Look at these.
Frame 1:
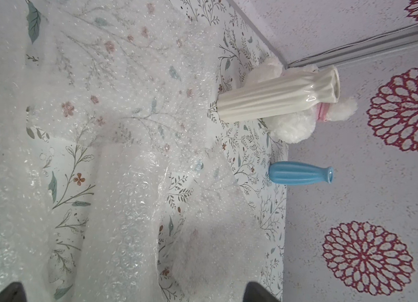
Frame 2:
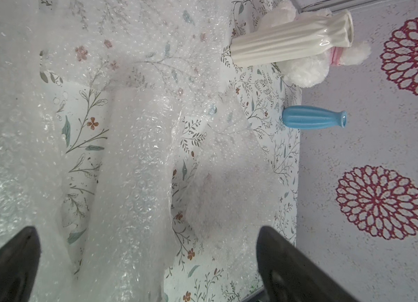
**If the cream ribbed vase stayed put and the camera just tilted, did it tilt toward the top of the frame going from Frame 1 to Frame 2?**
No

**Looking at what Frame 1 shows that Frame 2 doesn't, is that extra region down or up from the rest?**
Up

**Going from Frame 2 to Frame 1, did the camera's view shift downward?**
No

